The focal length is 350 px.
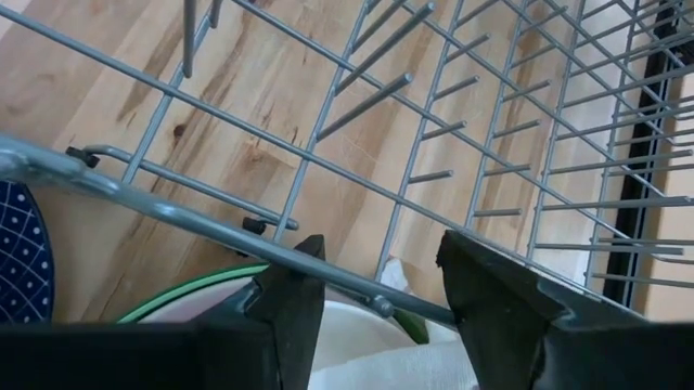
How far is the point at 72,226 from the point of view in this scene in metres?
0.178

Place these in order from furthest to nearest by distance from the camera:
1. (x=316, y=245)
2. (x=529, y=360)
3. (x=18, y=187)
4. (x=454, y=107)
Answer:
(x=454, y=107)
(x=18, y=187)
(x=316, y=245)
(x=529, y=360)

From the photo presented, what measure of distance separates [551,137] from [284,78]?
0.250 m

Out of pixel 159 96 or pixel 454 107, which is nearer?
pixel 159 96

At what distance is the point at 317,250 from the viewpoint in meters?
0.094

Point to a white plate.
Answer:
(358, 347)

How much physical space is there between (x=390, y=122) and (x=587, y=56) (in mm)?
248

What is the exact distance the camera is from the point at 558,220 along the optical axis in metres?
0.325

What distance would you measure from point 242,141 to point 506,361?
186 mm

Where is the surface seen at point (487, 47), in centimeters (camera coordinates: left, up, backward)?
(-12.2, 12.7, -30.1)

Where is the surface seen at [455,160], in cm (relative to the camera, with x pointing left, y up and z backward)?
(-8.8, 2.7, -28.2)

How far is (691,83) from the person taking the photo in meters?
0.361

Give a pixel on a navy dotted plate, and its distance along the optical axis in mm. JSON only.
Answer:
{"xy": [22, 265], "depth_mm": 159}

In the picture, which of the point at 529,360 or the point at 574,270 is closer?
the point at 529,360

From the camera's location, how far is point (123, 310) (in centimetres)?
18.7

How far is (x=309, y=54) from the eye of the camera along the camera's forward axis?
23.5cm

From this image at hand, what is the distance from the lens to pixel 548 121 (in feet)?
1.072

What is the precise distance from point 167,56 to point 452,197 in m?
0.219

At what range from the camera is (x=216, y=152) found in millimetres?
209
